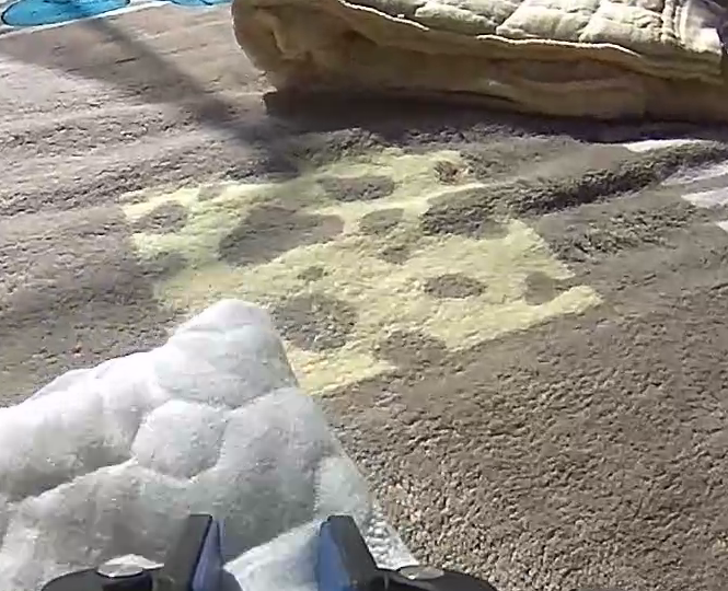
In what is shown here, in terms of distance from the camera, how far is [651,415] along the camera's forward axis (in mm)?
223

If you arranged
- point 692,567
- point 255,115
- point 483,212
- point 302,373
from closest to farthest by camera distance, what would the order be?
point 692,567 < point 302,373 < point 483,212 < point 255,115

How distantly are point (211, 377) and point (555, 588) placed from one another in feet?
0.306

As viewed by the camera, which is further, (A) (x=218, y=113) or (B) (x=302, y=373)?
(A) (x=218, y=113)

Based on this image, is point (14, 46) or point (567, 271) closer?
point (567, 271)

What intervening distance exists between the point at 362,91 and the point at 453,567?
25.4 cm

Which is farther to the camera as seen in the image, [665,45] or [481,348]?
[665,45]

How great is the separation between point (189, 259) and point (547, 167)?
0.154m

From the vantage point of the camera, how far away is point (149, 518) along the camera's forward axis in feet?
0.448

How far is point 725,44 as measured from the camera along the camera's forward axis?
1.292ft

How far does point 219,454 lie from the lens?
5.77 inches

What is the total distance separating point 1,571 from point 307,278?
15.4 cm

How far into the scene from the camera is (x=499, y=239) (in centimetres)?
29.4

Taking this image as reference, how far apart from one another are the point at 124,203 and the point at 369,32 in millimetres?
147

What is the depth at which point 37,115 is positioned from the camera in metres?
0.354

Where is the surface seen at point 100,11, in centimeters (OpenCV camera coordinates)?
(-17.0, -19.2, 50.1)

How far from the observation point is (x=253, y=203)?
0.305 meters

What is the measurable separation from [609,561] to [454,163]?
192 millimetres

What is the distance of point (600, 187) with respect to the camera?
32.4cm

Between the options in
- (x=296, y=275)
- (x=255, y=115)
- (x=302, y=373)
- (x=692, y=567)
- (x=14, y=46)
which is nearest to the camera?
(x=692, y=567)

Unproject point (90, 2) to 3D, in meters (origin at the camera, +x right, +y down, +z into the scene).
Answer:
(-0.184, -0.206, 0.518)

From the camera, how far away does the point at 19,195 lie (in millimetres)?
300

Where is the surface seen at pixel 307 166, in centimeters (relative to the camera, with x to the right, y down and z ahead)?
(-2.2, -5.2, 32.6)
